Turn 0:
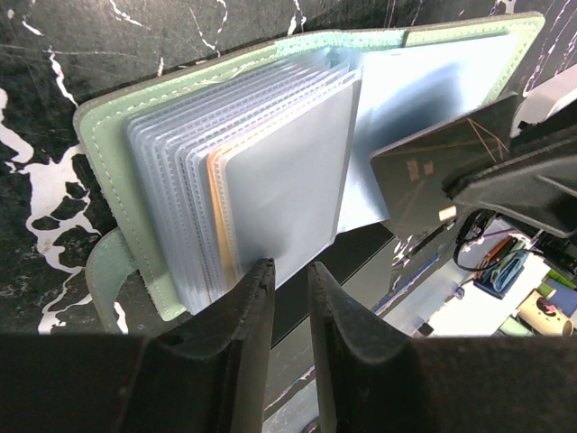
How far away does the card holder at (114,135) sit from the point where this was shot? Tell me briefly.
Maybe 3.8 in.
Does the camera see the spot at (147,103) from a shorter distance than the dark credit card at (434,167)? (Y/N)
Y
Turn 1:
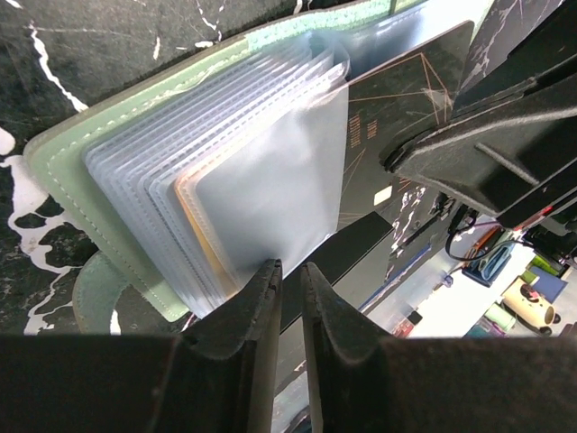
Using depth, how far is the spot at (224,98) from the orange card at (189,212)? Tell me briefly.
Roughly 1.2 in in a straight line.
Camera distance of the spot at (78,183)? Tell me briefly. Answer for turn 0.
Close to 4.0 in.
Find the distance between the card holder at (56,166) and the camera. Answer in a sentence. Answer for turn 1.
Its depth is about 3.4 in.
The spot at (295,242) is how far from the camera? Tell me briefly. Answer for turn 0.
Looks like 6.1 in.
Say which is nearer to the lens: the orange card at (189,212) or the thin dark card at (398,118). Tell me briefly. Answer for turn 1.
The orange card, by the look of it.
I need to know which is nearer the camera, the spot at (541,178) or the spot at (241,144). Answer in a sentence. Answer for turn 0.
That's the spot at (241,144).
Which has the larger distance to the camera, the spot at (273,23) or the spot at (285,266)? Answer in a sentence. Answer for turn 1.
The spot at (285,266) is further away.
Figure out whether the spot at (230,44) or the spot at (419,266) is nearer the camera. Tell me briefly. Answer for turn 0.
Going with the spot at (230,44).
